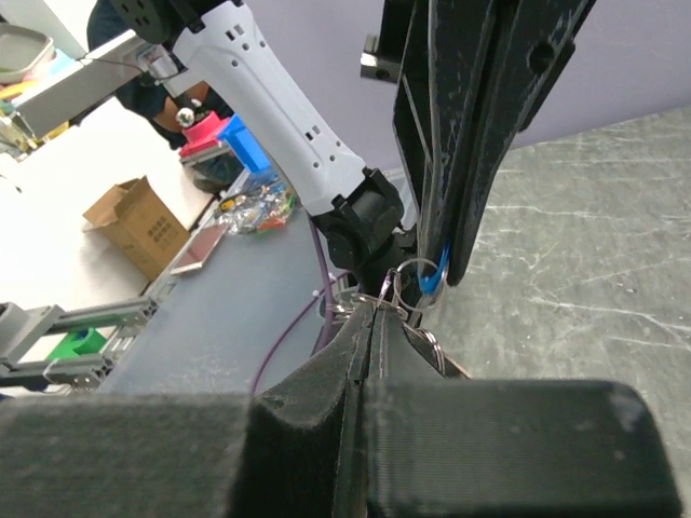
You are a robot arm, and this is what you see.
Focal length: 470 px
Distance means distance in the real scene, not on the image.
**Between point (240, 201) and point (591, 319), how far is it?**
0.697m

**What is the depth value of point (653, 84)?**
0.572m

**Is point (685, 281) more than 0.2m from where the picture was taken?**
yes

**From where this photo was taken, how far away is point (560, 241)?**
0.490m

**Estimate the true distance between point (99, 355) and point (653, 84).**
0.894m

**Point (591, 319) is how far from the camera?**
0.400m

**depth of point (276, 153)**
0.448m

